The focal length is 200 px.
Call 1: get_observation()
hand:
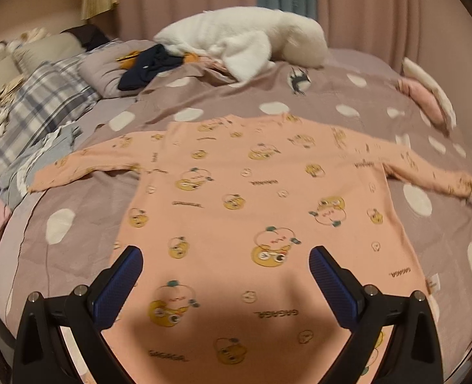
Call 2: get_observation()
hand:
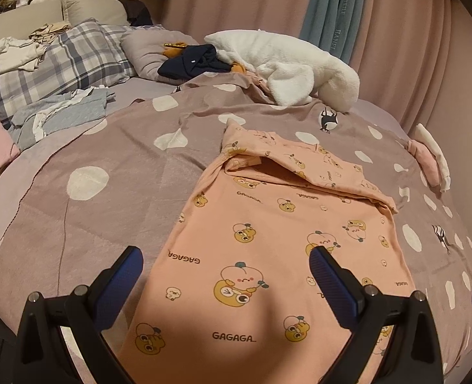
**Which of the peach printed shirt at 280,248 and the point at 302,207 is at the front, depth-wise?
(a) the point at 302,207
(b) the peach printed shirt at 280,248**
b

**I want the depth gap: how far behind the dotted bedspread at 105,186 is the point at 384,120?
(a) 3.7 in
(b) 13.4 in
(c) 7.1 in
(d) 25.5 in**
d

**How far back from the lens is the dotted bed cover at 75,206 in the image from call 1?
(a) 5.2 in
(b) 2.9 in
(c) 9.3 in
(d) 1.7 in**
c

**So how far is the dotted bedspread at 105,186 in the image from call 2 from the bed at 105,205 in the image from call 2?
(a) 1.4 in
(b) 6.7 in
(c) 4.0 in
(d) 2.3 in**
a

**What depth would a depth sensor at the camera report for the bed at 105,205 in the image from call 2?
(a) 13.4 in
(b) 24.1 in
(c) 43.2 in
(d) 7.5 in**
d

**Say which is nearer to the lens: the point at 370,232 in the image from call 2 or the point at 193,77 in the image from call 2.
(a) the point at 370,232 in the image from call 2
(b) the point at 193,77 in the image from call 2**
a

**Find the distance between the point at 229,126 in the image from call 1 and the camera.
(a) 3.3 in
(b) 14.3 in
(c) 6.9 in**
b

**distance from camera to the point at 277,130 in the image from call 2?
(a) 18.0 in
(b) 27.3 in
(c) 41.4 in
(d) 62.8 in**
a

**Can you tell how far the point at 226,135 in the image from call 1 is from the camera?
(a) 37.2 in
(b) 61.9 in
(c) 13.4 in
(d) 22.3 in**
c

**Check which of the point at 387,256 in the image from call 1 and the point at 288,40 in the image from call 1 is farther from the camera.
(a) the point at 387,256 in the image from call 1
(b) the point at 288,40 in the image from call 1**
b

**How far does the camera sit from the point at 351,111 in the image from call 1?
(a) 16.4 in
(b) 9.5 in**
a

